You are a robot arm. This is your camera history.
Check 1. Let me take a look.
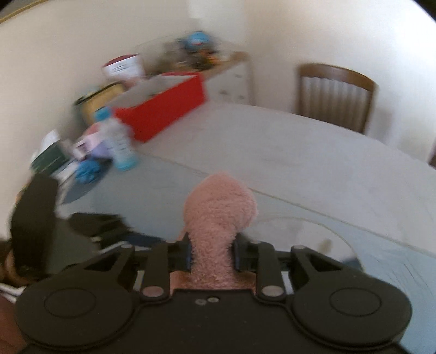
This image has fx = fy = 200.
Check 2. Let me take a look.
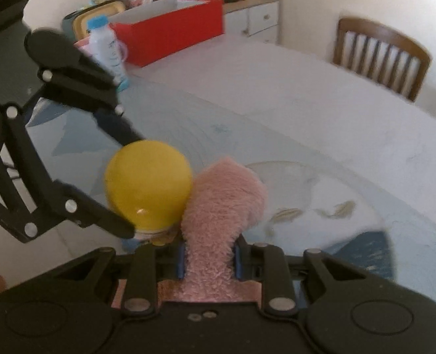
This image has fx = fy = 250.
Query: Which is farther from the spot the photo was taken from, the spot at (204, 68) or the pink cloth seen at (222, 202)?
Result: spot at (204, 68)
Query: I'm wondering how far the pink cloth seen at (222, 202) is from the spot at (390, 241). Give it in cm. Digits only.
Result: 21.1
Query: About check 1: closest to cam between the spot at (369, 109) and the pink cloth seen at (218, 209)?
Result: pink cloth seen at (218, 209)
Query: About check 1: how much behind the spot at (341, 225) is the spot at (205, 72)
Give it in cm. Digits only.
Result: 59.5
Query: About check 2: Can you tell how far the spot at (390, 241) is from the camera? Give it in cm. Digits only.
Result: 21.3
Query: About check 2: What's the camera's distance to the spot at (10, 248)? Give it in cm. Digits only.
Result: 22.5
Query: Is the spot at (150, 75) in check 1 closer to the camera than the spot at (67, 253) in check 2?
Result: nope
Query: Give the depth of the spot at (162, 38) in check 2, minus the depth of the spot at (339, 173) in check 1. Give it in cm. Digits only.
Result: 14.2
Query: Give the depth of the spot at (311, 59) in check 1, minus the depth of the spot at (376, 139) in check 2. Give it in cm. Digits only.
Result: 52.4
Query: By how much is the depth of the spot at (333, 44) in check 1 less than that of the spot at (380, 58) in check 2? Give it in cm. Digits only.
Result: 11.4
